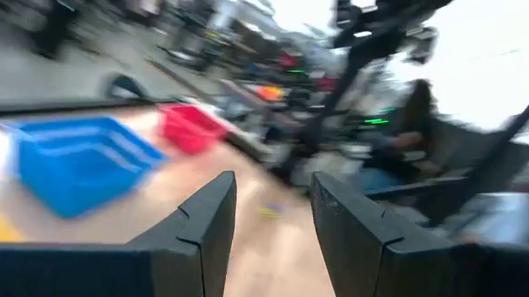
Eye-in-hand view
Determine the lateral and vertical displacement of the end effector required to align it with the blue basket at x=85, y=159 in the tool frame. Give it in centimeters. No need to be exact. left by 24 centimeters / down by 12 centimeters
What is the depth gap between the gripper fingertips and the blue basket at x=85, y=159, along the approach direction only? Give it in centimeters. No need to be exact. 28 centimeters
